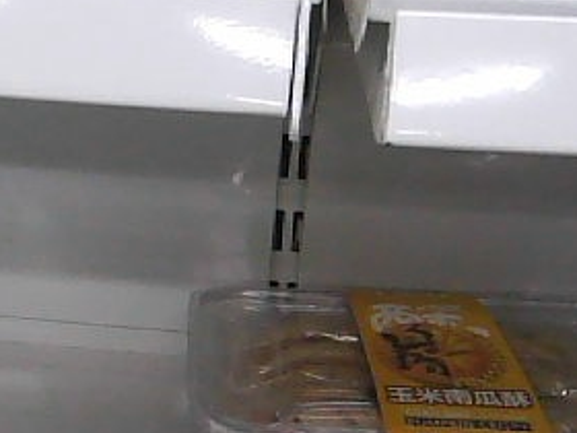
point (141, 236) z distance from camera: 0.647 meters.
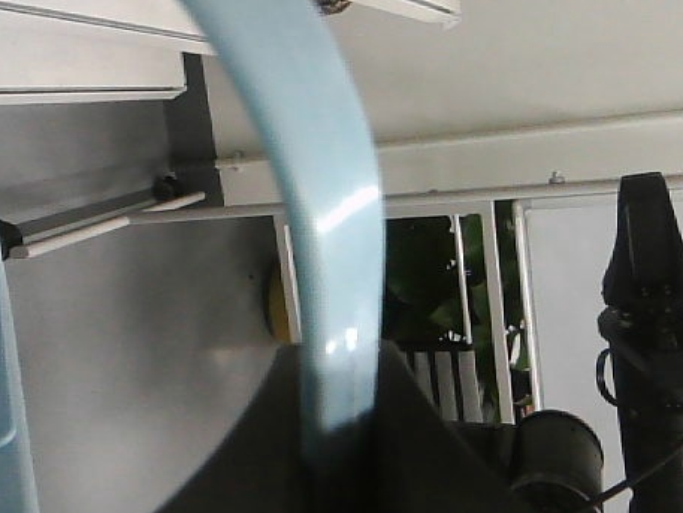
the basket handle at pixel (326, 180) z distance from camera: 0.082 meters.
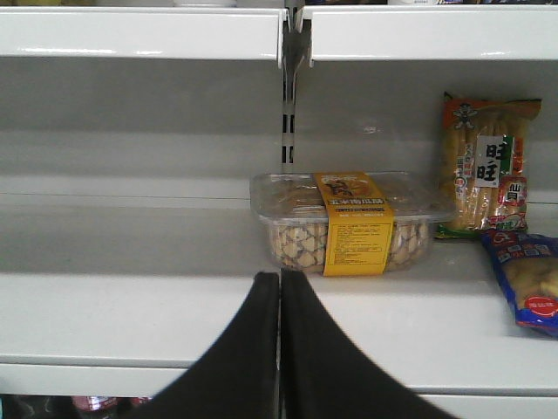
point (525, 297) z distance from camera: 0.434 meters.
